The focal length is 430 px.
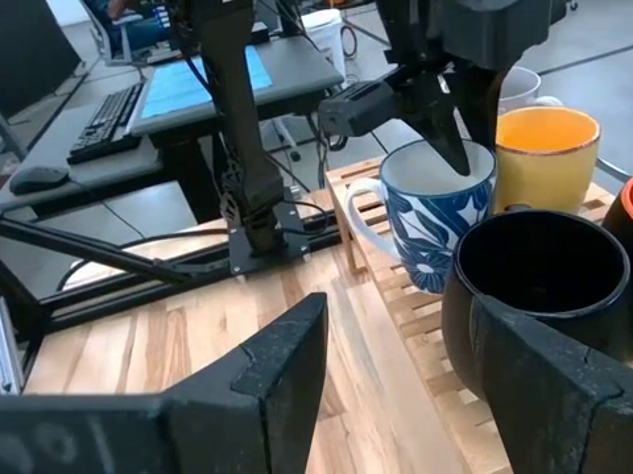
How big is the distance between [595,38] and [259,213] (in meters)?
4.095

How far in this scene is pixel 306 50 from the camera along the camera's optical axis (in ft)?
3.829

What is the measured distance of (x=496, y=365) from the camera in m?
0.086

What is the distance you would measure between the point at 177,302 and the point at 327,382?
0.301 m

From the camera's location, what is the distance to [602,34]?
11.361 feet

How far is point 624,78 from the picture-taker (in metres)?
2.758

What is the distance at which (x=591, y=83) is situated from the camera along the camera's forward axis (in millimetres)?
2793

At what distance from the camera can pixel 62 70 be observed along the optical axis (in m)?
4.265

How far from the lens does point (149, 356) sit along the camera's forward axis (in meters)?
0.618

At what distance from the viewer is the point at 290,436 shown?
7.2 cm

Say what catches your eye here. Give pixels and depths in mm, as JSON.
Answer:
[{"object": "flowered mug", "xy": [435, 216], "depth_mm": 287}]

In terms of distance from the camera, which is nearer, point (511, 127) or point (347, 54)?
point (511, 127)

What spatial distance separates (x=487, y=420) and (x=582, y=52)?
3937mm

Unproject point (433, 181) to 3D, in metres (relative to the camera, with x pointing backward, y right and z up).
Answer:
(-0.320, 0.089, 0.042)

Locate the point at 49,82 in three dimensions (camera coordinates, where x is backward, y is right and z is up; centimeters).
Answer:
(-410.5, -238.9, 139.5)

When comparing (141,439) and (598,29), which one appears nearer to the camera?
(141,439)

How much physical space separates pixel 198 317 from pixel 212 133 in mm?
478

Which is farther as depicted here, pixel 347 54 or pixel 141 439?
pixel 347 54
